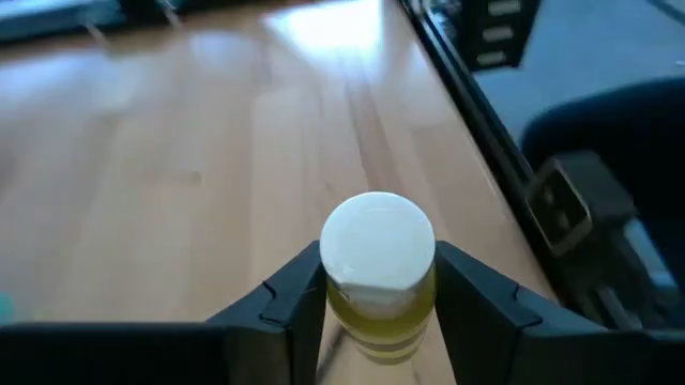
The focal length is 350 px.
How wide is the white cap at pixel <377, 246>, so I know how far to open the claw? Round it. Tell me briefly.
The true width of the white cap at pixel <377, 246> is 3cm.
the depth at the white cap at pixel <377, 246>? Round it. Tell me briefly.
From the viewpoint of this photo, the white cap at pixel <377, 246> is 8cm away.
